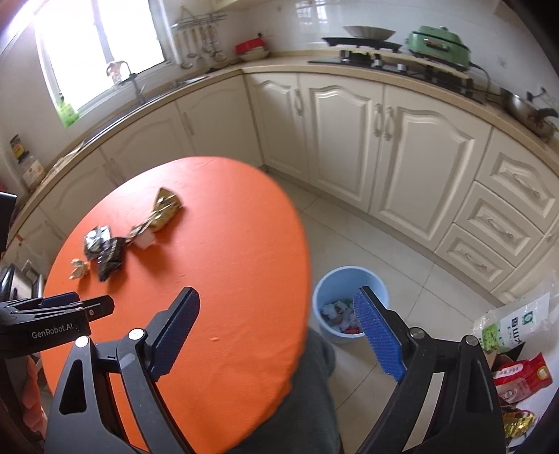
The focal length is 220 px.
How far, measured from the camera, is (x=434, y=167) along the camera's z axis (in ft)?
1.921

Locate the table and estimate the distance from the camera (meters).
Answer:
[209, 279], 0.222 meters

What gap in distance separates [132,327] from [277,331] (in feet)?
0.562

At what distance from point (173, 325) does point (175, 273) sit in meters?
0.170

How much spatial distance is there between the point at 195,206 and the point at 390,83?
0.690m

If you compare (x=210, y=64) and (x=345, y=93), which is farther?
(x=210, y=64)

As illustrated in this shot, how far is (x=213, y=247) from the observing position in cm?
24.9

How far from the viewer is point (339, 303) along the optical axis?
790mm

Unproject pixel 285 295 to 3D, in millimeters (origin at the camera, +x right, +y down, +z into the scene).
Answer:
(11, 62, 197)

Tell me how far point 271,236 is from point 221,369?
0.152m

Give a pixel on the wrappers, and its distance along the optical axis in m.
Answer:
(108,251), 0.251 m

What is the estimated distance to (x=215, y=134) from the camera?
1.054 metres

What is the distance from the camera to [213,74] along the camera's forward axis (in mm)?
927

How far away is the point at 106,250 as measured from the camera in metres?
0.255

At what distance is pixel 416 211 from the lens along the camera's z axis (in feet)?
2.511

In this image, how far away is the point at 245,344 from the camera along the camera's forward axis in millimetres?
171

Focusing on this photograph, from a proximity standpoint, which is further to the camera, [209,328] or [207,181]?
[207,181]

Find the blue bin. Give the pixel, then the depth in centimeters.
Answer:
(349, 293), 77.0 centimeters

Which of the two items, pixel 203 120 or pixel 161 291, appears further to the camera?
pixel 203 120

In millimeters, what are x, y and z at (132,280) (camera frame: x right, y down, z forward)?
(-190, 68, 236)
